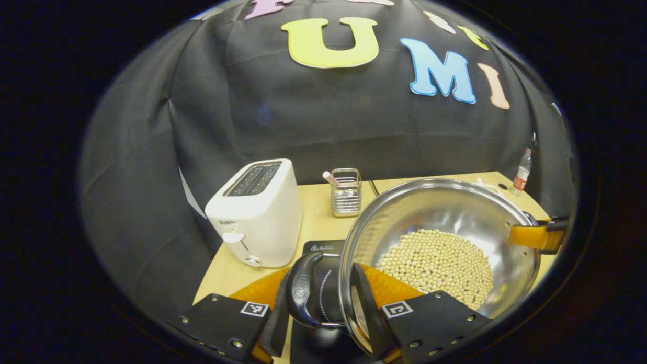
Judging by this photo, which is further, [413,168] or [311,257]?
[413,168]

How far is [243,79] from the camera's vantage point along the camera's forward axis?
16.58 inches

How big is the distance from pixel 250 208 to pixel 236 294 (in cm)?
16.6

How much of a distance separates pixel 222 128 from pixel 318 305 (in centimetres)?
64.7

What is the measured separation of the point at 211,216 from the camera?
221 mm

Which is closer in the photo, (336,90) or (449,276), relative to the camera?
(449,276)

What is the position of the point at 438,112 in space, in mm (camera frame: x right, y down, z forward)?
(440, -307, 479)

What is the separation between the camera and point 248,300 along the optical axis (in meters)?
0.07

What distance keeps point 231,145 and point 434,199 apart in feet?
2.07

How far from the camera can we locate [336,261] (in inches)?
10.11

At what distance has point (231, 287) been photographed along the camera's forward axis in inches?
9.62

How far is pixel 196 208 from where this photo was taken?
60.5 centimetres

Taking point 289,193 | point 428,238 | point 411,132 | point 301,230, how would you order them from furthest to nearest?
1. point 411,132
2. point 301,230
3. point 289,193
4. point 428,238

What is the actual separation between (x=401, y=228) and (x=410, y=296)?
0.514 ft

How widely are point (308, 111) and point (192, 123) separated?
46.7 centimetres

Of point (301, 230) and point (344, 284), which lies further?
point (301, 230)

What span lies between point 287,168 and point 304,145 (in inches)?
8.97

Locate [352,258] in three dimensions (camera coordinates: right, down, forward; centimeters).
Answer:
(2.4, 7.4, 12.8)

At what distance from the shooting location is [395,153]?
23.14 inches

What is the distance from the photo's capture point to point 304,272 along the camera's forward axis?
10.9 centimetres

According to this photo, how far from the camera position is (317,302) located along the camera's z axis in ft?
0.61

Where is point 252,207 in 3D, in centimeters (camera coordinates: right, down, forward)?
(-10.3, 4.2, 22.7)

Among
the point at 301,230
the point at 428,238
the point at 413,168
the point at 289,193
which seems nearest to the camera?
the point at 428,238
